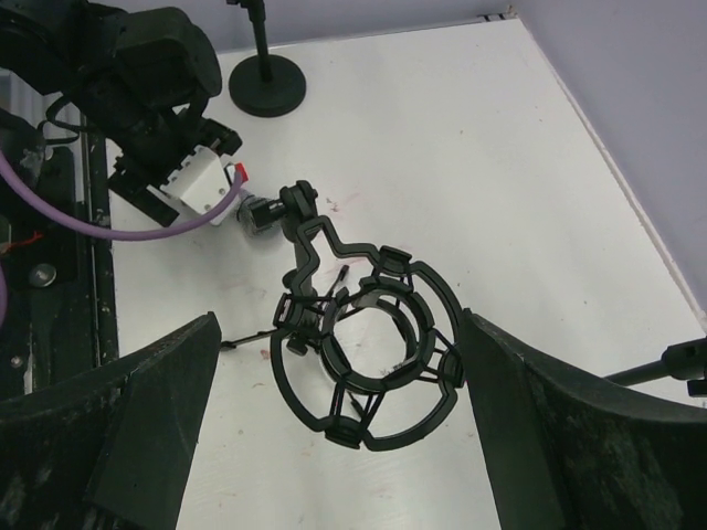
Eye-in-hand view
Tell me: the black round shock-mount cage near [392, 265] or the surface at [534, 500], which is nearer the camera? surface at [534, 500]
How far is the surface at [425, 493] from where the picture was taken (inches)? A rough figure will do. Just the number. 18
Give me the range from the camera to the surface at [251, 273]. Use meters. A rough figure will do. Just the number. 0.54
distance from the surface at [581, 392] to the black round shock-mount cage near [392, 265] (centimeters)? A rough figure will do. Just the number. 14
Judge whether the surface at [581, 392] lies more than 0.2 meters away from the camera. No.
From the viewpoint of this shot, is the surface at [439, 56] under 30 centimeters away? No.
